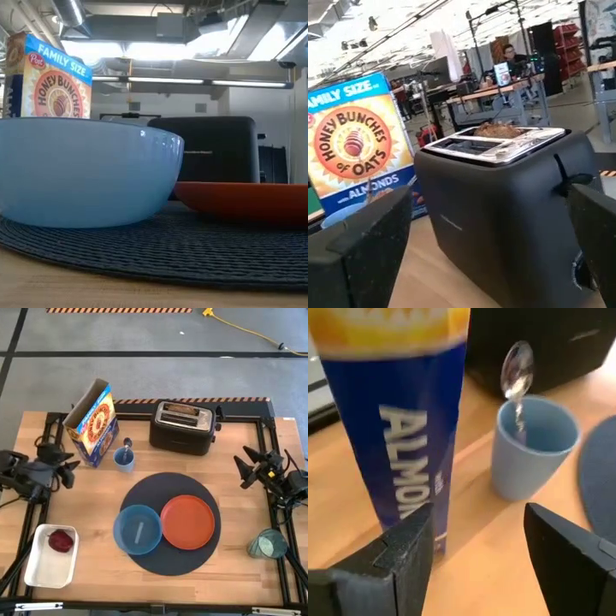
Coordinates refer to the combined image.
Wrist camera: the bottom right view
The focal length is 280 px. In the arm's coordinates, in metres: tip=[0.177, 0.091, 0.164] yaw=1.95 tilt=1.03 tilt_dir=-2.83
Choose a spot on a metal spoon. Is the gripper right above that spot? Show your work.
Metal spoon: at (517, 380)
Where the gripper would land: (446, 608)
Gap right in the picture ≈ 0.055 m
Gap up in the picture ≈ 0.168 m
Picture right, in the arm's axes = (cos(yaw), sin(yaw)) = (cos(1.95), sin(1.95)) = (-0.370, 0.929)
Picture up, in the arm's axes = (-sin(yaw), cos(yaw)) = (-0.929, -0.370)
Move = gap right × picture right + gap up × picture up = 0.055 × (-0.370, 0.929) + 0.168 × (-0.929, -0.370) = (-0.176, -0.011) m
Goal = tip + move = (0.177, 0.091) + (-0.176, -0.011) = (0.001, 0.080) m
Distance to move = √((-0.176)² + (-0.011)²) = 0.176 m
Lined up (within 0.02 m)? 0.176 ≥ 0.02, so no
